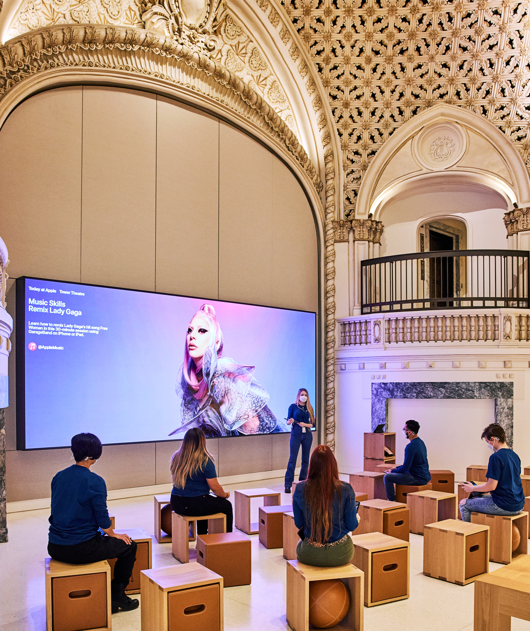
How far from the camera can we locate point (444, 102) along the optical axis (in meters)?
10.5

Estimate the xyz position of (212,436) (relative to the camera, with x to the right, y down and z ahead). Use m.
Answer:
(-0.75, 1.74, 8.36)

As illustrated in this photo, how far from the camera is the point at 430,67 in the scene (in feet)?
34.0

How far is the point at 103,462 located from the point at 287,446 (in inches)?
132

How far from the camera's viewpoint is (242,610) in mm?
3959

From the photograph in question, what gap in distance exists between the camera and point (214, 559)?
435 cm

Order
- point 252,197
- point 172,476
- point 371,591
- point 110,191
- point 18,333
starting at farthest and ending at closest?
point 252,197, point 110,191, point 18,333, point 172,476, point 371,591

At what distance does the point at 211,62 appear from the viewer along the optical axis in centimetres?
888

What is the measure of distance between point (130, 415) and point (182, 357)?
3.63ft

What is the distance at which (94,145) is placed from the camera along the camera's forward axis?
7766 mm

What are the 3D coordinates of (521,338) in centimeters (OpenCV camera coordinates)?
(402, 35, 912)

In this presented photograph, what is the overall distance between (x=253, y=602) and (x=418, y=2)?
32.1 feet

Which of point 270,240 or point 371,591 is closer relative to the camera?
point 371,591

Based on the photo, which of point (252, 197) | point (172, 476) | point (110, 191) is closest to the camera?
point (172, 476)

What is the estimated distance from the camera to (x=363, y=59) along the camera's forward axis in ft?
34.1

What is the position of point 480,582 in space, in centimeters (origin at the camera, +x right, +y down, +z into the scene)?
(116, 144, 313)

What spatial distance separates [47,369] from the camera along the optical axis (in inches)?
265

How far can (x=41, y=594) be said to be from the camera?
4.21m

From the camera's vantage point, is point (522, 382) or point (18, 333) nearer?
point (18, 333)

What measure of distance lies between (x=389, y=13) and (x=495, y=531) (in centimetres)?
872

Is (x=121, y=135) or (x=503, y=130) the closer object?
(x=121, y=135)

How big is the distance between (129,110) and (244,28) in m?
2.87

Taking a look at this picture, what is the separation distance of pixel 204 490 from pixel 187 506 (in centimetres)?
19
